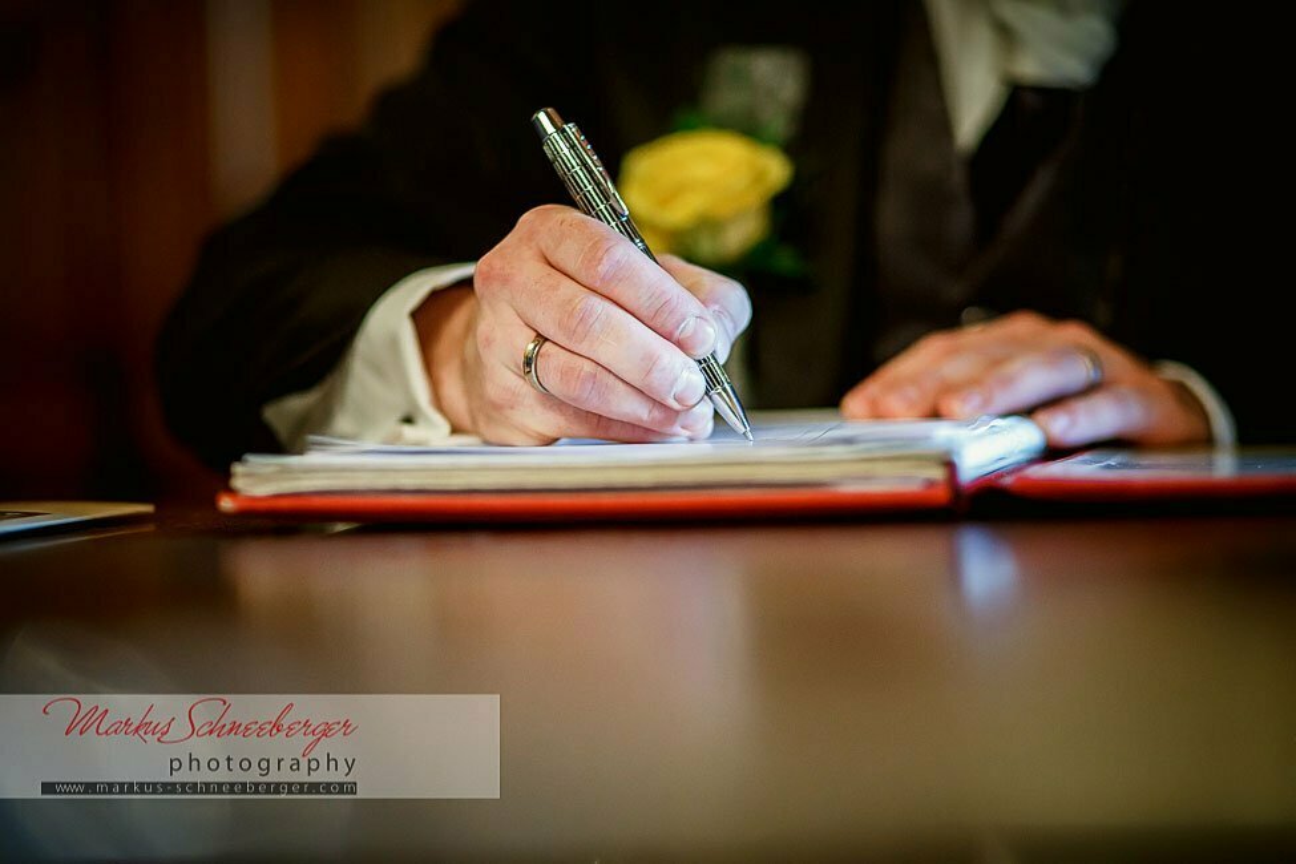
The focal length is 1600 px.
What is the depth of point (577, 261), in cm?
51.8
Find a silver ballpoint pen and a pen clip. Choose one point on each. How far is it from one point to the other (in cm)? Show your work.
Silver ballpoint pen: pixel (618, 219), depth ≈ 53.6 cm
Pen clip: pixel (596, 169), depth ≈ 53.0 cm
Gap in the image plane ≈ 1.8 cm
Depth gap = 53.6 - 53.0 = 0.6 cm
Straight-line distance = √(gap in the image plane² + depth gap²) = √(1.8² + 0.6²) = 1.9 cm
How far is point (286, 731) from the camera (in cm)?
38.6
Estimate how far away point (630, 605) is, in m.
0.386
